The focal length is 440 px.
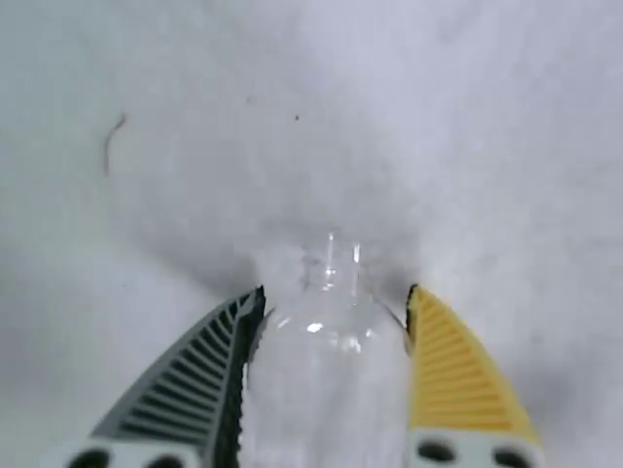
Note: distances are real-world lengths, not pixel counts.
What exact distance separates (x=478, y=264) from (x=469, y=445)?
5.9 cm

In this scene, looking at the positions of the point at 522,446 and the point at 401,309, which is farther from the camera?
the point at 401,309

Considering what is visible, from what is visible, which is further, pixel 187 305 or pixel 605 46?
pixel 187 305

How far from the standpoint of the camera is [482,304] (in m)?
0.13

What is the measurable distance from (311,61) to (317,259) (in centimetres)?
5.0

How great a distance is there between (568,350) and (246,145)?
111 millimetres

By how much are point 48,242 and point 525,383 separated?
14.4 cm

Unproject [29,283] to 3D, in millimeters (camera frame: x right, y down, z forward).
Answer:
(-78, 13, 122)

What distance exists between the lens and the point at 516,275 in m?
0.12

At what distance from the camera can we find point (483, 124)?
0.11 m

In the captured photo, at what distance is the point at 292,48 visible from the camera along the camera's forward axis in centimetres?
10.2

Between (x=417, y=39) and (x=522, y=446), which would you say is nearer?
(x=522, y=446)

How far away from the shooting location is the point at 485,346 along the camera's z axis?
131 millimetres

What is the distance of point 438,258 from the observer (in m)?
0.12

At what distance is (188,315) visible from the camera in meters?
0.13

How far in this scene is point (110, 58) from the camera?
4.01 inches

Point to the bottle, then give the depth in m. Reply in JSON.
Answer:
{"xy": [331, 332], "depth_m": 0.119}

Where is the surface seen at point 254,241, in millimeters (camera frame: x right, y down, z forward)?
(-16, 2, 118)
